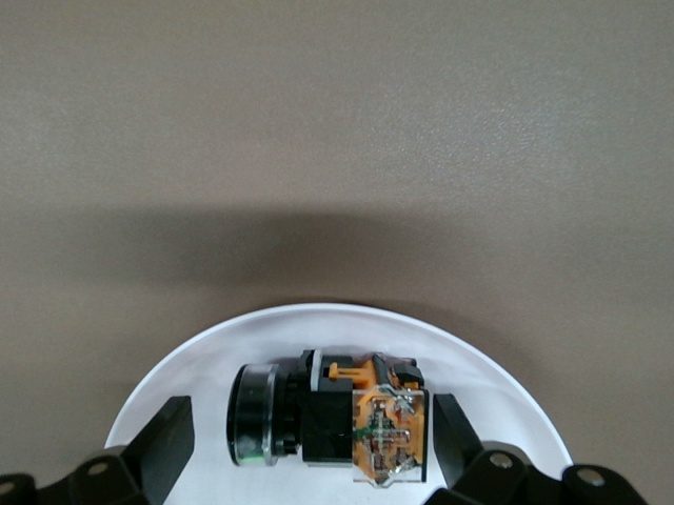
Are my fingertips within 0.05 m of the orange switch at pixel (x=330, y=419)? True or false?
True.

